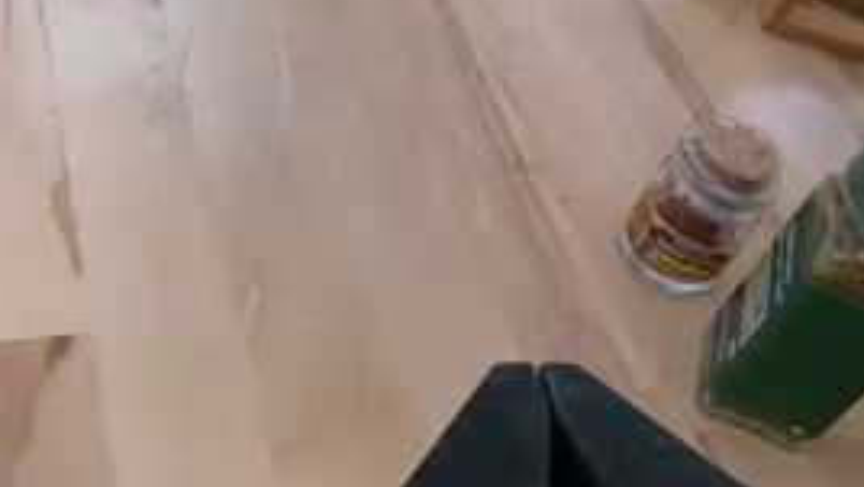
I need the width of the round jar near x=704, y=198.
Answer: 0.039 meters.
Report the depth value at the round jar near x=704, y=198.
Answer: 0.359 meters.
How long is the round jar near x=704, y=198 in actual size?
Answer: 0.064 meters.
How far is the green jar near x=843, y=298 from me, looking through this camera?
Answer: 0.302 meters.
